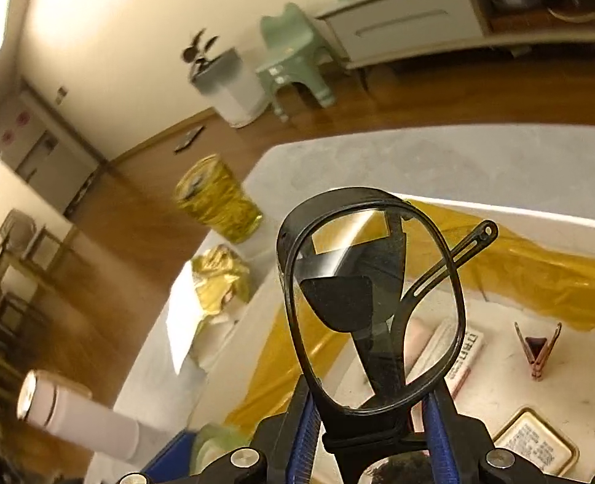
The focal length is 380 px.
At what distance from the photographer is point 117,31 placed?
97.27 inches

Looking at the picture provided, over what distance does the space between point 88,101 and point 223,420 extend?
4.51m

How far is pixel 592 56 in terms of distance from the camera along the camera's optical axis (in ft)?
3.18

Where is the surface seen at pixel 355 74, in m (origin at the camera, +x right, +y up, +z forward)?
(0.242, 0.796, 1.653)

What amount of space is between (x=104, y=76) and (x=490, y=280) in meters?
3.89

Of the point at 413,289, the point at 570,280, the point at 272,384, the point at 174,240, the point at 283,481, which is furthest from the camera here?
the point at 174,240

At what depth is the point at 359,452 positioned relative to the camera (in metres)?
0.10

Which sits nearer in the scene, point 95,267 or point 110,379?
point 110,379

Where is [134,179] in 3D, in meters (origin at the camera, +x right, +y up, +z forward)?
(-1.554, 0.617, 3.344)

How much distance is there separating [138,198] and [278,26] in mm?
1752

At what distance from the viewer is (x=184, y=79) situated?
8.771 ft

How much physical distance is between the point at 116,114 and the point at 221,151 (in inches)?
86.97

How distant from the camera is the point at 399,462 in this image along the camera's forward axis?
9.6 centimetres

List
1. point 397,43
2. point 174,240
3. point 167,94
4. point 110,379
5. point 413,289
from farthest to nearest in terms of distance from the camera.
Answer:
1. point 167,94
2. point 174,240
3. point 110,379
4. point 397,43
5. point 413,289

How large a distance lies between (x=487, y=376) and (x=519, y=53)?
4.874 ft

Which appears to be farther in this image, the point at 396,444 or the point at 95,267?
the point at 95,267

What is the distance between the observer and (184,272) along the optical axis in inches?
18.53

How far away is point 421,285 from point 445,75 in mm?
1591

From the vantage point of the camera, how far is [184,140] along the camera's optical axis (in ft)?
9.74

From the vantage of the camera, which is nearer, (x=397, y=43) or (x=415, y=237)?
(x=415, y=237)

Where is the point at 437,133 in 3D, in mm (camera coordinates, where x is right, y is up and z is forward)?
(169, 139, 437)

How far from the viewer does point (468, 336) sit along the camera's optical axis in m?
0.25

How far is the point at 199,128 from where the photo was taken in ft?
9.55
